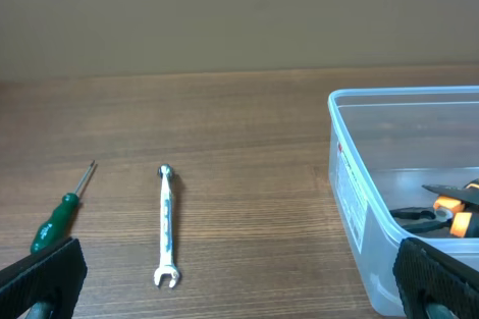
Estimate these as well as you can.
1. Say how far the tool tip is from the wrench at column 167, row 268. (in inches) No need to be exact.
8 inches
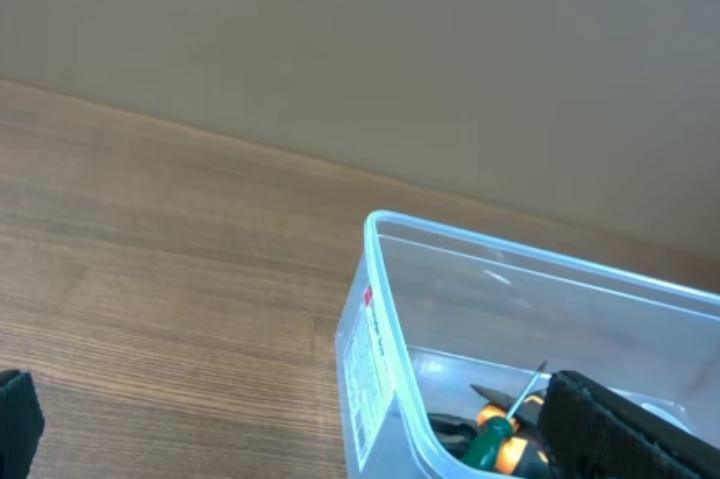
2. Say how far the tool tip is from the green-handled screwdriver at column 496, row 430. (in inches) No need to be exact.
10 inches
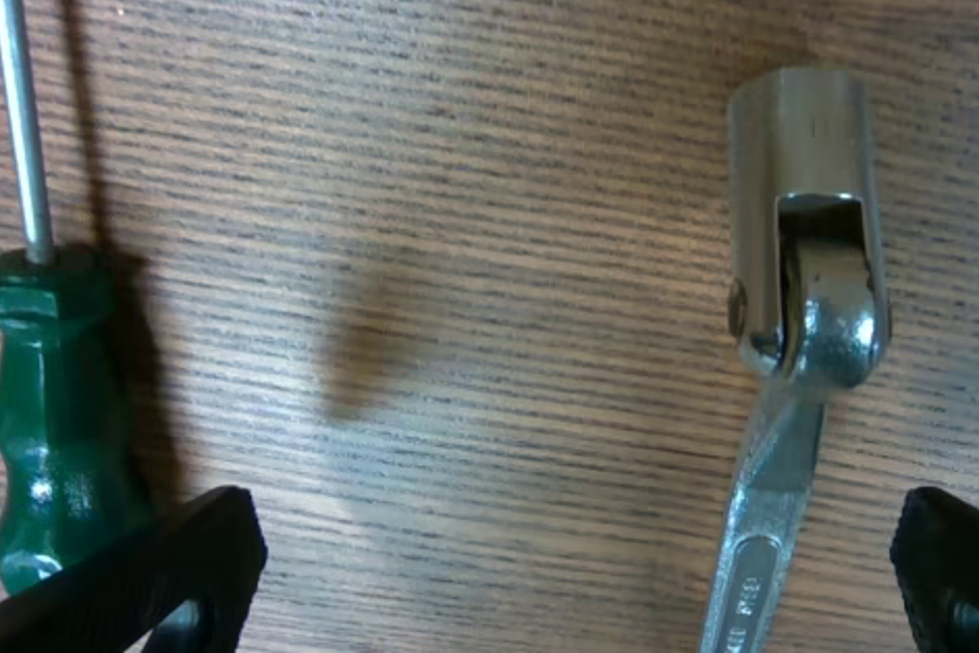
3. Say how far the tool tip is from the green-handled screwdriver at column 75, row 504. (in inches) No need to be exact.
3 inches
